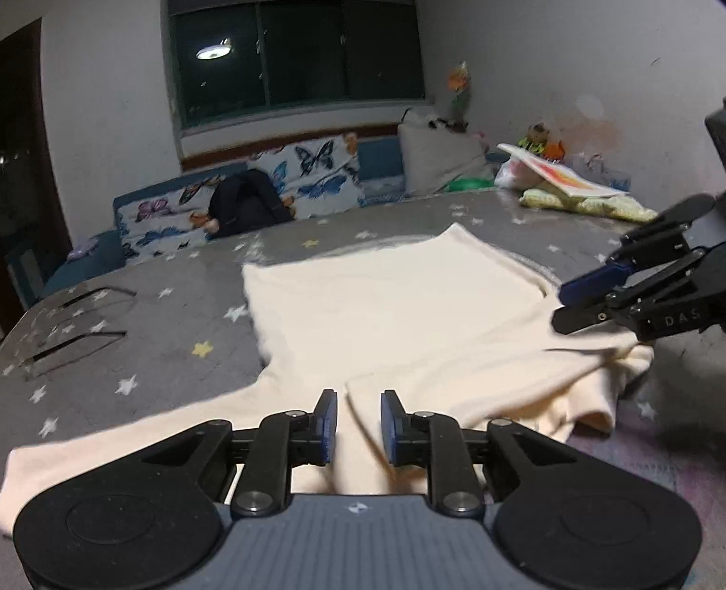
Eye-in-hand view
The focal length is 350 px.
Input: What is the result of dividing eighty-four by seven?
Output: Eighty-four divided by seven is twelve.
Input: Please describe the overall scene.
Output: A cream-coloured cloth or garment lies partly folded on a grey surface printed with stars, with a black gripper in the foreground and another dark mechanical gripper at the right. Two thin dark objects lie on the left of the surface. Behind it are cushions with a butterfly print, a dark bundle, some colourful items, a pale wall and a dark window.
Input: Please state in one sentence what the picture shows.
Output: The picture shows robotic grippers by a cream-coloured cloth or garment on a grey, star-patterned surface, with butterfly-print cushions in the background.
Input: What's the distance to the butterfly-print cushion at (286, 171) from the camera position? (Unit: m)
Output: about 1.70 m
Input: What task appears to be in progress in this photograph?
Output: Folding a cream-coloured cloth or garment.
